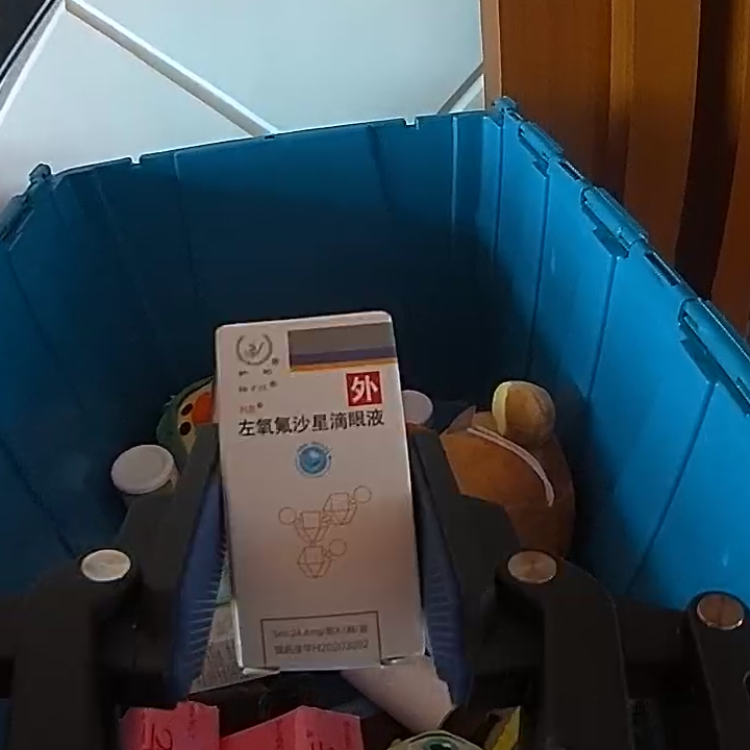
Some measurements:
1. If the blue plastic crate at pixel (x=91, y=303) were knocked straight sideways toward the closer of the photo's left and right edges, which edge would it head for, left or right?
left
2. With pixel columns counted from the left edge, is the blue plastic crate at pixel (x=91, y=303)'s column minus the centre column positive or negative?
negative
